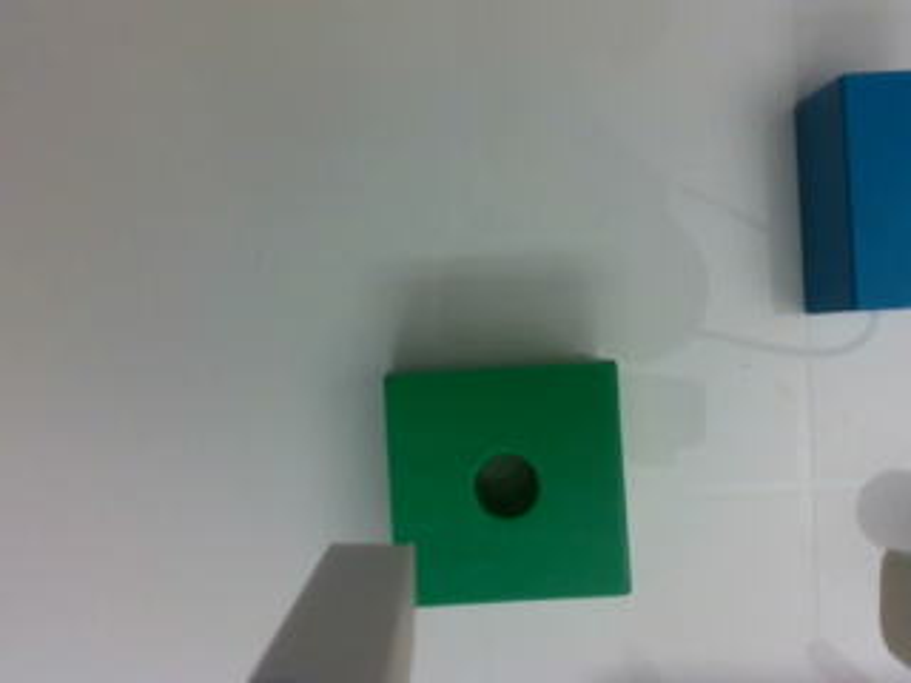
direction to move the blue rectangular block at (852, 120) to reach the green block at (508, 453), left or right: left
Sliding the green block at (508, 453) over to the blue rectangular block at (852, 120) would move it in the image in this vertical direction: up.
